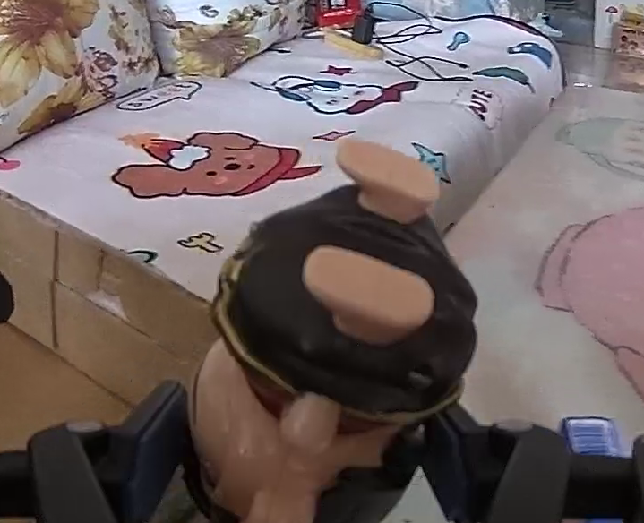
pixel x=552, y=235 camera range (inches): 19.4
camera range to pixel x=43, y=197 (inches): 31.0
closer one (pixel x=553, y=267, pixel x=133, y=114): pixel x=553, y=267
